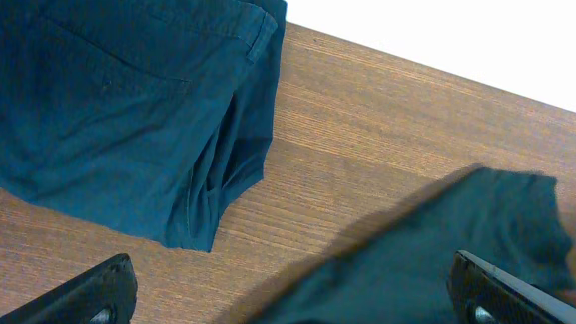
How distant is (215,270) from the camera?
0.281 m

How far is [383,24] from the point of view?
0.359 meters

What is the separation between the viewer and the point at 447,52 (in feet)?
1.243

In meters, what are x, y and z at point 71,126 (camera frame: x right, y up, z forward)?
(-0.171, 0.029, 0.257)

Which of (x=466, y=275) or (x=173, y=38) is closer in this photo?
(x=466, y=275)

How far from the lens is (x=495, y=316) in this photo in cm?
7.4

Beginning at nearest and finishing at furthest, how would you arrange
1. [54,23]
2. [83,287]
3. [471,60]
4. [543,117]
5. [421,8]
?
[83,287] < [54,23] < [421,8] < [471,60] < [543,117]

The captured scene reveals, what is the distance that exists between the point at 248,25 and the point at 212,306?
25.5cm

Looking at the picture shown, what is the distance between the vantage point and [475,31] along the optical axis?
0.343 metres

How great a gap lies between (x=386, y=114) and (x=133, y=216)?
0.276m

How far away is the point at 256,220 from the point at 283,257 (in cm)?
4.1

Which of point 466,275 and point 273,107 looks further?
point 273,107

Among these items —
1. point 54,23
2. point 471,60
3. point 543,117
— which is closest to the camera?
point 54,23

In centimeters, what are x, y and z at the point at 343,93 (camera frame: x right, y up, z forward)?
(6.3, 7.8, 36.3)

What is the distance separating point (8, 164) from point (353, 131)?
0.302 m

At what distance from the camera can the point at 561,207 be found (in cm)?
37.3

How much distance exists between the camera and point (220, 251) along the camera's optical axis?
287 millimetres

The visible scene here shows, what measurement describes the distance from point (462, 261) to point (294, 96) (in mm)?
283

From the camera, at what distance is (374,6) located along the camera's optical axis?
0.339m

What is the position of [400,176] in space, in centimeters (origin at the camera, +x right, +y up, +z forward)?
(12.1, -1.6, 34.5)

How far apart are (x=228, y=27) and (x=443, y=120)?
264 millimetres

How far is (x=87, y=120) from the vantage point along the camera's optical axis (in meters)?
0.261

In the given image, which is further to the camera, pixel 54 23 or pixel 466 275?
pixel 54 23
